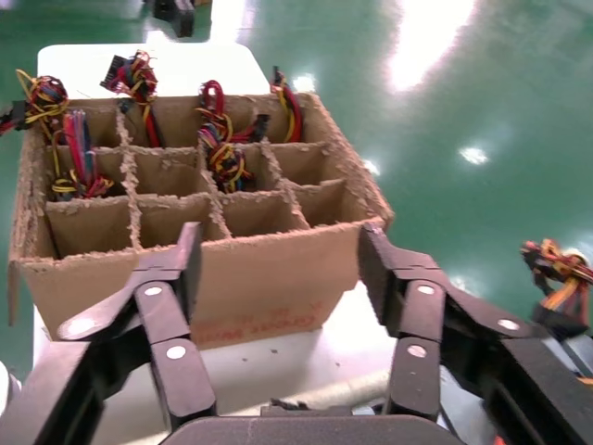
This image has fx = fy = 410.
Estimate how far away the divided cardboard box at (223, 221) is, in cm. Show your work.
True span ≈ 39.7 cm
Edges: (13, 227), (392, 217)
Apparent span = √((392 - 13)² + (227 - 217)²) = 379 px
Distance = focal length × true span / apparent span = 410 × 39.7 / 379 = 42.9 cm
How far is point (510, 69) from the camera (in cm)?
302.5
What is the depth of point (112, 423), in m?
0.525
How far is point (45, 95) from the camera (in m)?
0.452
